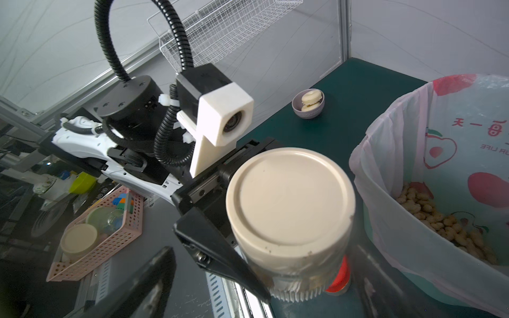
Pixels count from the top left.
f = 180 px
Q: If the right half of the photo were blacked out, could you still see the part of the pink tray at pixel (64,270)?
Options: yes | no
A: yes
Q: Moving the pink tray at pixel (64,270) which way, left or right, would make it more off-centre in the picture?
Options: right | left
A: left
